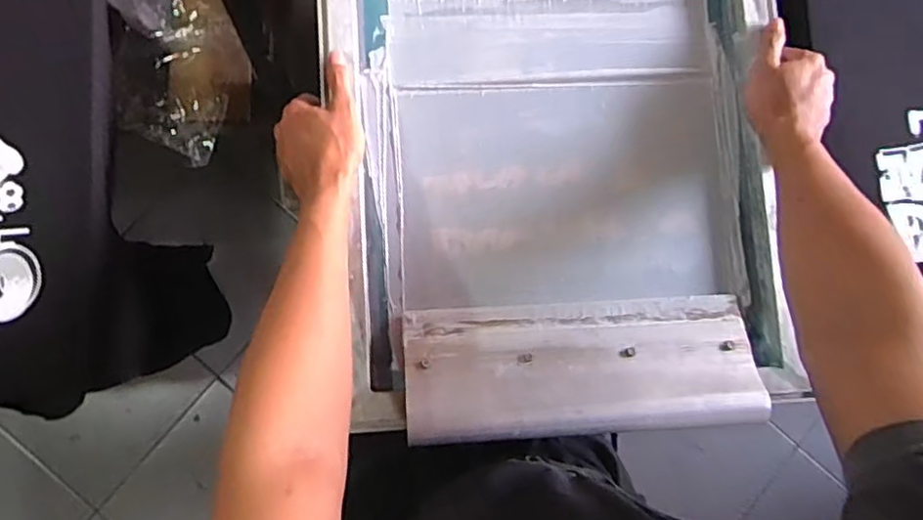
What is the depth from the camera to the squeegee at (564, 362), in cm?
58.4
